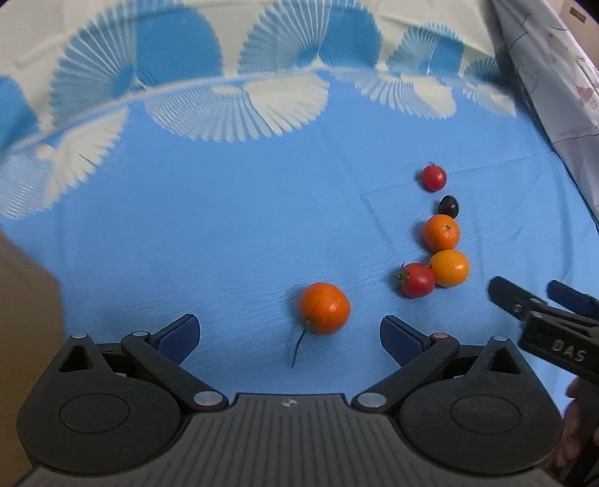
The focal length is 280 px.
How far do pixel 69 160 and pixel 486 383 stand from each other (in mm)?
430

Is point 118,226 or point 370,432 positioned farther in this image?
point 118,226

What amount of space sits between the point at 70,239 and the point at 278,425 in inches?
11.21

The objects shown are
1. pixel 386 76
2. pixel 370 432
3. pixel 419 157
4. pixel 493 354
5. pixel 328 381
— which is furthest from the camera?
pixel 386 76

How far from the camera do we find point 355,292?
0.22 m

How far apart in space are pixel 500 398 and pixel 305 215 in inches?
8.80

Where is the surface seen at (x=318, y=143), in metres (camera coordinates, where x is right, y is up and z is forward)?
(0.031, 0.125, 0.307)

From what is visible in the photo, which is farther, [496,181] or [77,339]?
[496,181]

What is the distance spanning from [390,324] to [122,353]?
11.8 cm

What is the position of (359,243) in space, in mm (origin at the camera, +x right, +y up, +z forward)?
(61, 7, 247)

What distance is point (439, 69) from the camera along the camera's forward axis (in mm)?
492

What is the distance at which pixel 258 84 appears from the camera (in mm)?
358

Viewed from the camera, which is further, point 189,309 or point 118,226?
point 118,226

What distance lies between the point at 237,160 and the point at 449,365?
0.882ft

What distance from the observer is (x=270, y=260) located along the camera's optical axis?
0.23 metres

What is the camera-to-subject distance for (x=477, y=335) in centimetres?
21.0

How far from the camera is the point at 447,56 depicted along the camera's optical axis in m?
0.46

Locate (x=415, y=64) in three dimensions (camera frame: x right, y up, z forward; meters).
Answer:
(0.268, 0.403, 0.462)

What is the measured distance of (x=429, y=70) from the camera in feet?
1.59

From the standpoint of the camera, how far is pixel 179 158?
0.28 metres

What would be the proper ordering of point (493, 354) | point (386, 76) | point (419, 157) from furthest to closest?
point (386, 76), point (419, 157), point (493, 354)

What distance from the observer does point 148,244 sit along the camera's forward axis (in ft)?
0.74

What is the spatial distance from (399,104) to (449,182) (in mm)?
170
